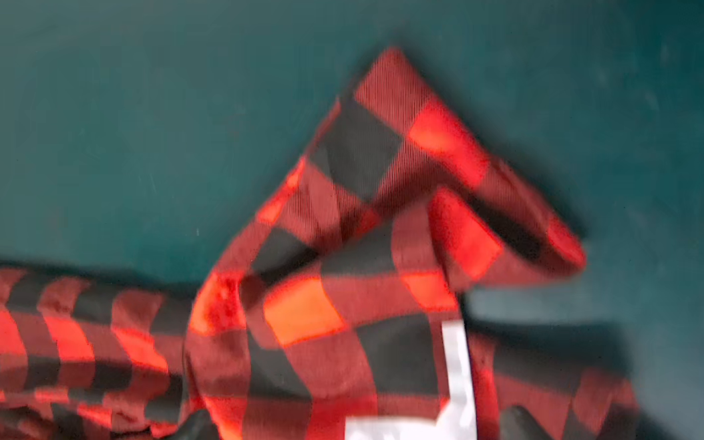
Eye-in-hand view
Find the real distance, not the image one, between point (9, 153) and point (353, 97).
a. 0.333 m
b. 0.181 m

a

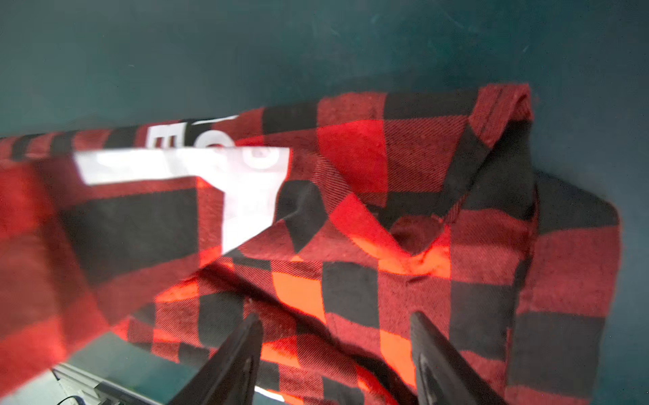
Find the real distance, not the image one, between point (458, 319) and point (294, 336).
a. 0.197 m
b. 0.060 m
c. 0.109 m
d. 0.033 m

c

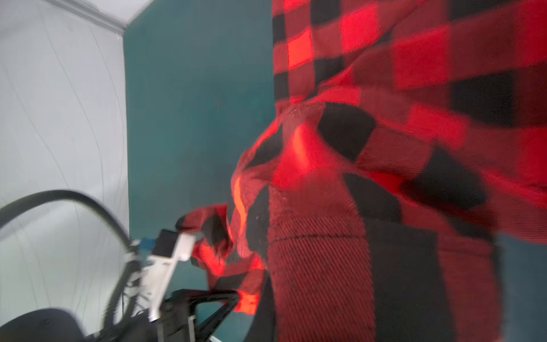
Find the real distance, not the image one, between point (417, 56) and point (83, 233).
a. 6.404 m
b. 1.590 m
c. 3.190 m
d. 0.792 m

d

